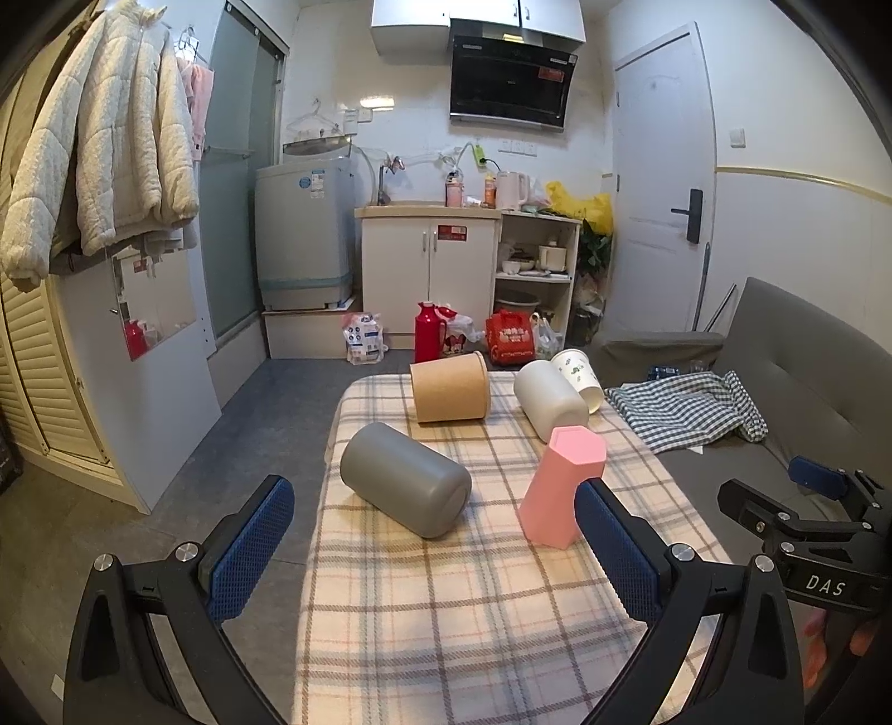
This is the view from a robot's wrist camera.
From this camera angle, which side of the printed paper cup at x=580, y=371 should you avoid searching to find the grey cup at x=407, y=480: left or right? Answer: right
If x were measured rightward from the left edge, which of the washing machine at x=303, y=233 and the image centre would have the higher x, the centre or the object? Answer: the centre
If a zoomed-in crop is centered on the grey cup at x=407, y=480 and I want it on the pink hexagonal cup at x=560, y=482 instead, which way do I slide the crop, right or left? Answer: right
